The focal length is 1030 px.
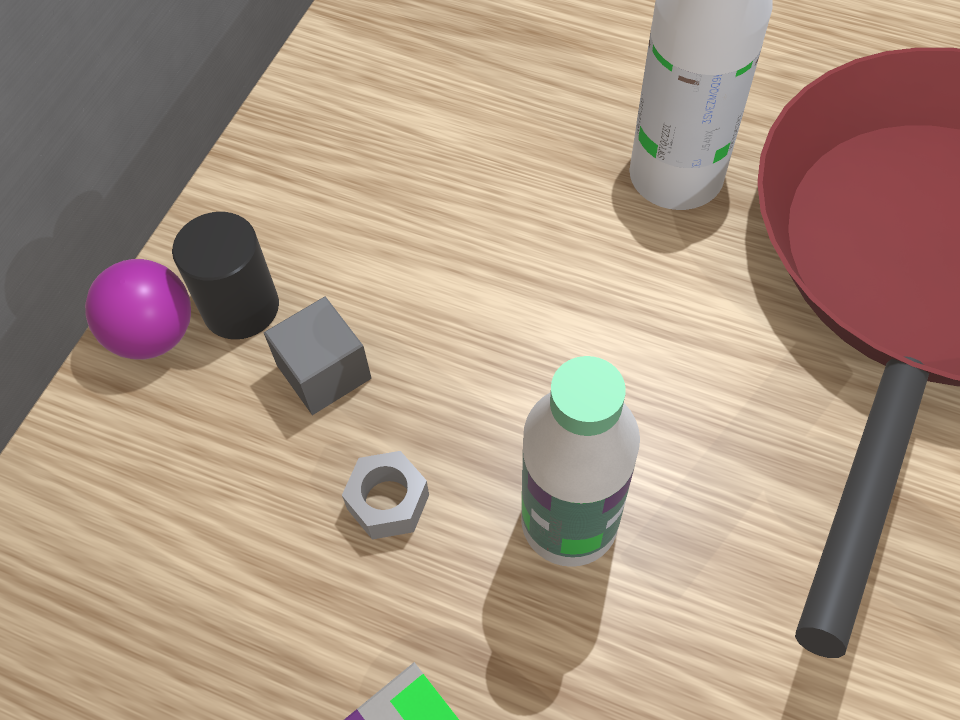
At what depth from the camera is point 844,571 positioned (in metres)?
0.456

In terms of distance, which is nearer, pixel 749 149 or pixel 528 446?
pixel 528 446

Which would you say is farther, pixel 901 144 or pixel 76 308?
pixel 76 308

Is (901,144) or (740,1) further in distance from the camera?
(901,144)

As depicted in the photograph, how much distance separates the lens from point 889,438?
1.653 ft

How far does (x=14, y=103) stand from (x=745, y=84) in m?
0.431

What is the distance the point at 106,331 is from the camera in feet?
1.837

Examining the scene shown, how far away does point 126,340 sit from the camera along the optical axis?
561 millimetres

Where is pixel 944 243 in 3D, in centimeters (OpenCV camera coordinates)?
(27.9, -7.0, 62.0)

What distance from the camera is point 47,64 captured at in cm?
64.1

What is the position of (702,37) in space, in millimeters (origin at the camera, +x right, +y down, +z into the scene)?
(112, -163, 522)

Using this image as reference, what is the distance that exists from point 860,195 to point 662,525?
254 mm

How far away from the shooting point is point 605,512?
0.473m

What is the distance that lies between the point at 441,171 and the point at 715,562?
298 mm

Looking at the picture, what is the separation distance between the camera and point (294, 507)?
552mm

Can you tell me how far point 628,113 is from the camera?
2.238 feet

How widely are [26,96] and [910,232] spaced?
54.5cm
